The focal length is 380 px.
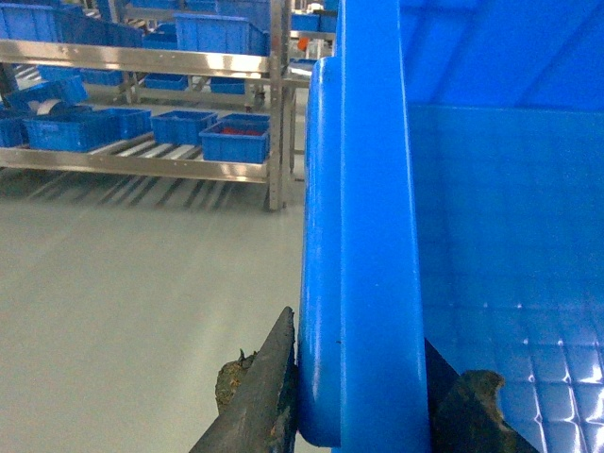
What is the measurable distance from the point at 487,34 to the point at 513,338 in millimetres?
179

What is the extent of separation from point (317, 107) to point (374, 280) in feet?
0.159

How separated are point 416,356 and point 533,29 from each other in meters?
0.222

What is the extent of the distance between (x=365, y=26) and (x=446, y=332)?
18.6 centimetres

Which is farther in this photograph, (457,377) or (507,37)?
(507,37)

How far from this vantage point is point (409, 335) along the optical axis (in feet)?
0.230

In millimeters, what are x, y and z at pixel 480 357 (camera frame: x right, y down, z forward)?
(101, 72, 225)

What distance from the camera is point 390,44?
0.309 feet

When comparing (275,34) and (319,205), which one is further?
(275,34)

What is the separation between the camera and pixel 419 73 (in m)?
0.251

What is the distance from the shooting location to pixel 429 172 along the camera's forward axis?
26.9 centimetres

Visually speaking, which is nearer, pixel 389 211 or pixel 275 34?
pixel 389 211

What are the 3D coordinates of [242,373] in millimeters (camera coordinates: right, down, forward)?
(-14, 29, 79)

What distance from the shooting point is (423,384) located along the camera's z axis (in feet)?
0.224

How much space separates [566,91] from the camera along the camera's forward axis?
26.4 cm

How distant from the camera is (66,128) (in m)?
2.000

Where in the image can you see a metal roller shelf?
(142, 61)

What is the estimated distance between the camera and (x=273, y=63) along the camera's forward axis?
1.746 metres
